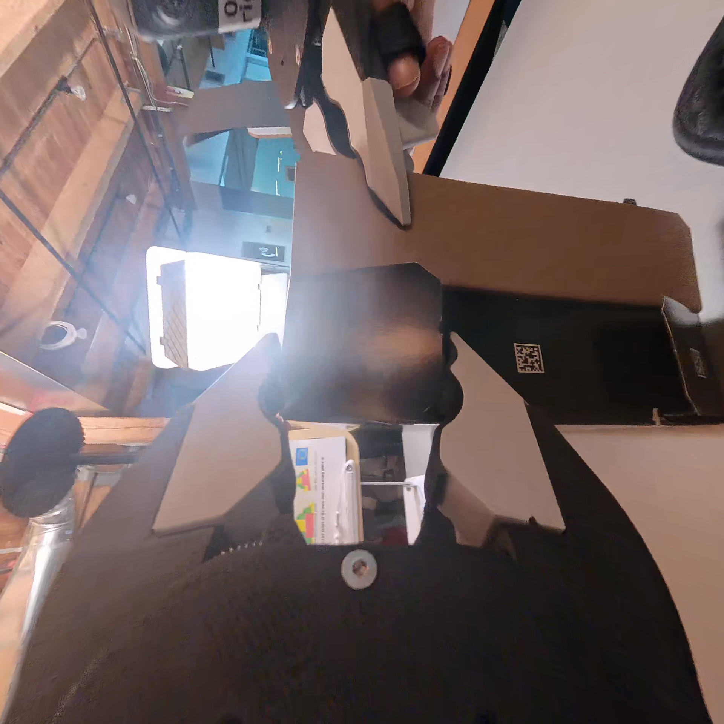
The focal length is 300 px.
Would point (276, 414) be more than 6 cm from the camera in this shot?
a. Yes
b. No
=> a
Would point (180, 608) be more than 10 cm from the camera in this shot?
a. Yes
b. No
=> b
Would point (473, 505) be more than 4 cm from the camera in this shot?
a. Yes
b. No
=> a
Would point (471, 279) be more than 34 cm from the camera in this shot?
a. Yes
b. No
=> b
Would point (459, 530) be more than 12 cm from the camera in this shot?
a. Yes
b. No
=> b
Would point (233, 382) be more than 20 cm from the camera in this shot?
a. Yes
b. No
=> b
